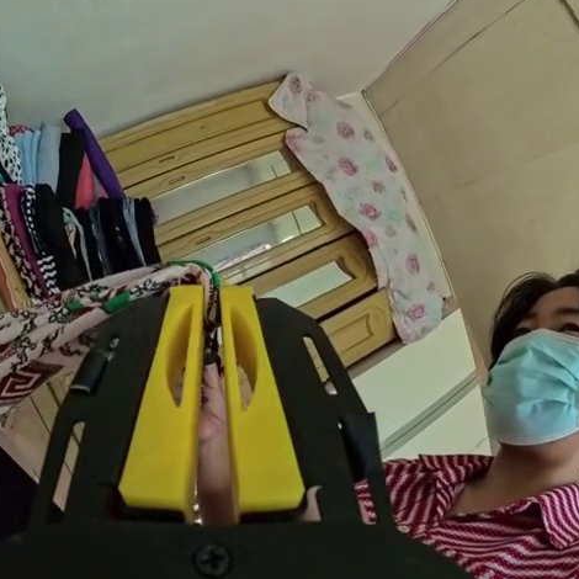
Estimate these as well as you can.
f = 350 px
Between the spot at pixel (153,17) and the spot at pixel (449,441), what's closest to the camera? spot at pixel (153,17)
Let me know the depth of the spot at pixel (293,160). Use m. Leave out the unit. 2.28
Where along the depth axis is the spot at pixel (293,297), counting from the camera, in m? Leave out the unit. 2.18
